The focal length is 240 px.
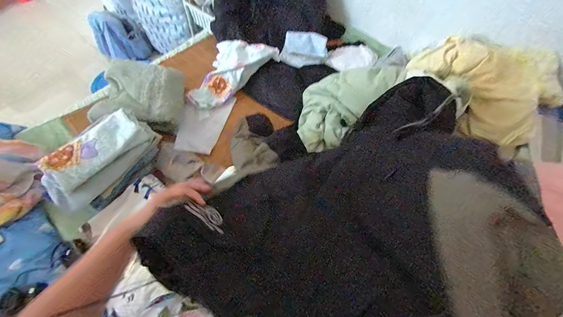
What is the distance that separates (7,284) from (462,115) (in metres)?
1.380

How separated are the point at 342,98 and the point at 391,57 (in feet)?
1.251

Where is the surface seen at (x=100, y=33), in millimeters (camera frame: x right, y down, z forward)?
(-1139, -786, 1527)

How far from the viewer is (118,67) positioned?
0.924 meters

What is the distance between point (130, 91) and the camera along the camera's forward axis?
86.3 cm

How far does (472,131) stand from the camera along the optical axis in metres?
0.761

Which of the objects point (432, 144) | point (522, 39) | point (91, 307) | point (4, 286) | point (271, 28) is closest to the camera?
point (91, 307)

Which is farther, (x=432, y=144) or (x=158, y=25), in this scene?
(x=158, y=25)

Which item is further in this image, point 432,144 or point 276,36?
point 276,36

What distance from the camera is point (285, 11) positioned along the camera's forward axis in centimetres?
120.2

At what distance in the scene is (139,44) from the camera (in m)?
1.561

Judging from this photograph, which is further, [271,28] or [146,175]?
[271,28]

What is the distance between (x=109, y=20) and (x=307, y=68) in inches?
51.06

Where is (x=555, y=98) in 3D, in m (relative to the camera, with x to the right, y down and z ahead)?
(0.863, -0.188, 0.764)

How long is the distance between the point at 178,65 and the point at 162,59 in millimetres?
72

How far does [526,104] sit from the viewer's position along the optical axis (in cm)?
72.1

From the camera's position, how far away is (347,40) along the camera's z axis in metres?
1.246

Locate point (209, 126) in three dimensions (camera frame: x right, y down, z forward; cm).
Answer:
(-28.3, -12.5, 95.8)

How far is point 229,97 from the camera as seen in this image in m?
0.982

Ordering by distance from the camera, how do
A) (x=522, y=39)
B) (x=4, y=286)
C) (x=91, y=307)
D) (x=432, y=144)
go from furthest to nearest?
1. (x=522, y=39)
2. (x=4, y=286)
3. (x=432, y=144)
4. (x=91, y=307)

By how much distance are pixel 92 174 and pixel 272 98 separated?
2.154ft

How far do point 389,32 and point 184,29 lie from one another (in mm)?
1160

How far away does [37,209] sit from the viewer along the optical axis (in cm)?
73.5
